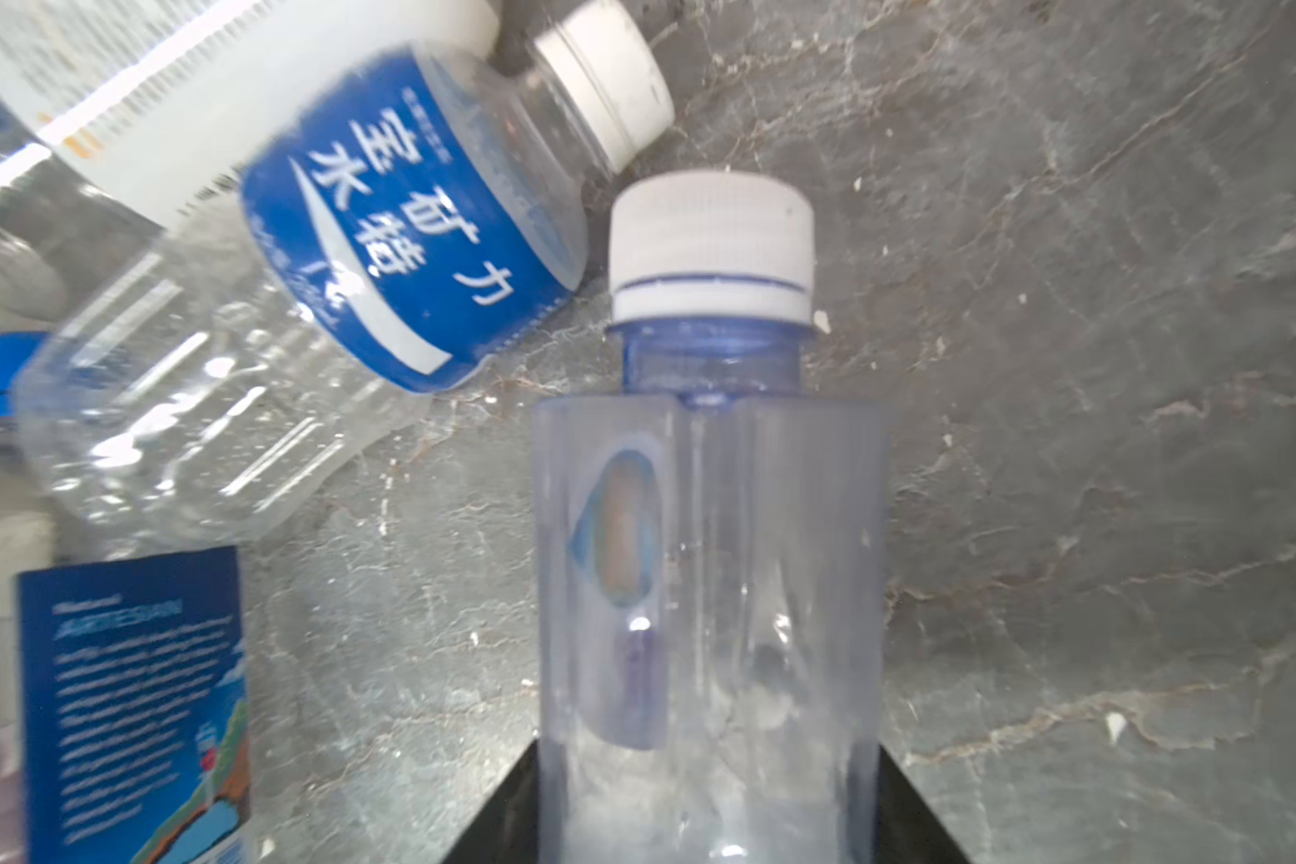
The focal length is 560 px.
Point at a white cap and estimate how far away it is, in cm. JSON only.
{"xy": [597, 54], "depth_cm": 12.4}
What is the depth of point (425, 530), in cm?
17.4
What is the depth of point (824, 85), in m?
0.16
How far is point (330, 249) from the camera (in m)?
0.11
